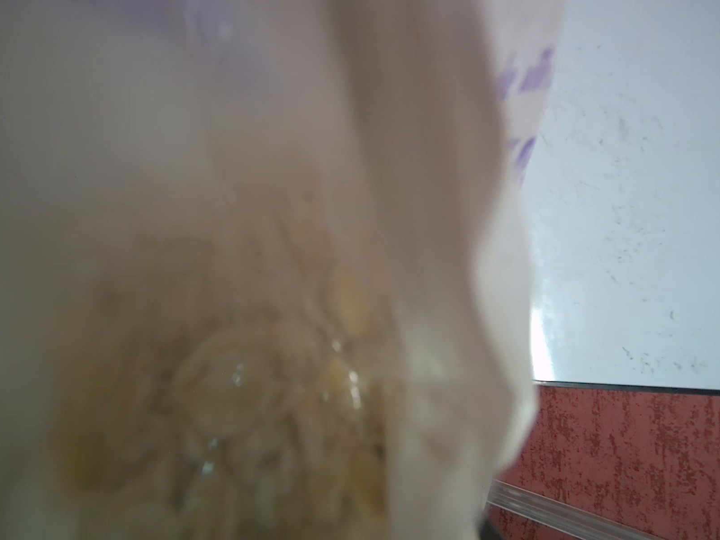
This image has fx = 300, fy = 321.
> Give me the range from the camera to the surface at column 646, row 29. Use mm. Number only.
330
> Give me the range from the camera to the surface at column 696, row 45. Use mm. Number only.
321
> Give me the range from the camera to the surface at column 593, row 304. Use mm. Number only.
332
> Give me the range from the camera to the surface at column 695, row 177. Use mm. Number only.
319
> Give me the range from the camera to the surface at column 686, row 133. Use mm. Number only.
321
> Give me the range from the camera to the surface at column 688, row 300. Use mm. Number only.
318
